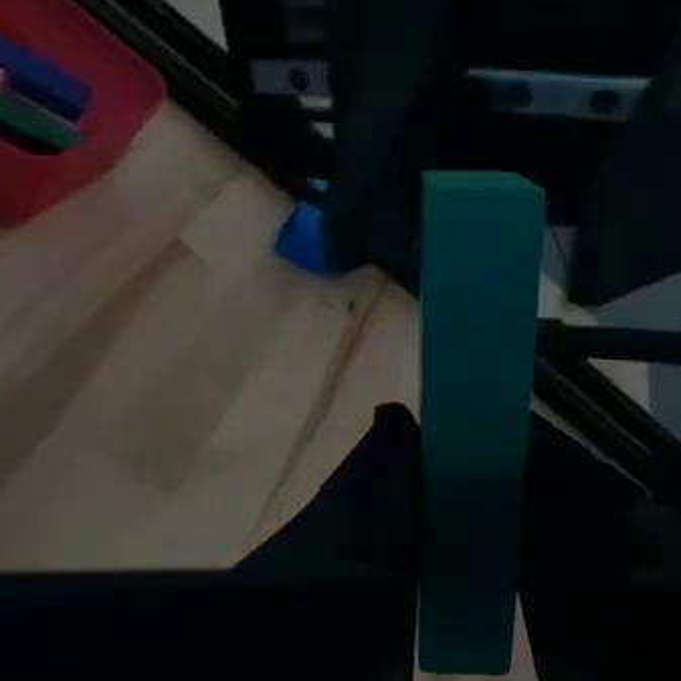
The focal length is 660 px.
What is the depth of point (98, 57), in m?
0.407
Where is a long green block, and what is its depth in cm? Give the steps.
Pixel: (479, 407)
Opposite edges: (421, 421), (528, 424)
Size in pixels = √((528 - 421)² + (424 - 421)²) = 107 px
Physical size ≈ 1.4 cm
Distance from the camera = focal length × physical size / size in pixels = 660 × 1.4 / 107 = 8.6 cm
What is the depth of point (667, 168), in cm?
10.5
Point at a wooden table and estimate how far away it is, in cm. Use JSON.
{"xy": [61, 384], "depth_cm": 33.4}
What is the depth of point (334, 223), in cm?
10.5
